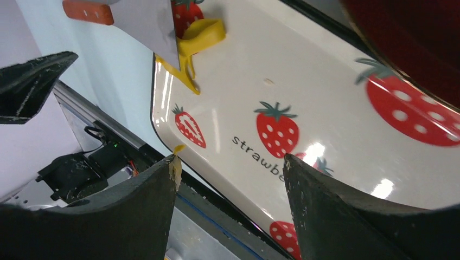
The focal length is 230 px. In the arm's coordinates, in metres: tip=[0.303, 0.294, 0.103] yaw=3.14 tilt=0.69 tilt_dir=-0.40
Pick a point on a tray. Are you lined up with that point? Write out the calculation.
Tray: at (283, 73)
Where the gripper would land if it went straight down: (290, 104)
Offset right in the picture ≈ -0.010 m
Offset up in the picture ≈ 0.027 m
Picture right, in the arm's axes = (cos(yaw), sin(yaw)) = (cos(3.14), sin(3.14)) = (-1.000, 0.002)
Picture up, in the arm's axes = (-sin(yaw), cos(yaw)) = (-0.002, -1.000)
Move = offset right × picture right + offset up × picture up = -0.010 × (-1.000, 0.002) + 0.027 × (-0.002, -1.000) = (0.010, -0.027) m
New position = tip + move = (0.303, 0.294) + (0.010, -0.027) = (0.313, 0.267) m
Length of the move = √(0.010² + (-0.027)²) = 0.029 m
Lined up (within 0.02 m)? 0.029 ≥ 0.02, so no
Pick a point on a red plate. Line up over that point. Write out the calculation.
Red plate: at (408, 28)
Where the gripper would land if it went straight down: (290, 104)
Offset right in the picture ≈ 0.062 m
Offset up in the picture ≈ 0.072 m
Picture right, in the arm's axes = (cos(yaw), sin(yaw)) = (cos(3.14), sin(3.14)) = (-1.000, 0.002)
Picture up, in the arm's axes = (-sin(yaw), cos(yaw)) = (-0.002, -1.000)
Move = offset right × picture right + offset up × picture up = 0.062 × (-1.000, 0.002) + 0.072 × (-0.002, -1.000) = (-0.062, -0.072) m
New position = tip + move = (0.303, 0.294) + (-0.062, -0.072) = (0.241, 0.222) m
Length of the move = √((-0.062)² + (-0.072)²) = 0.095 m
Lined up before the move (within 0.02 m)? 0.095 ≥ 0.02, so no
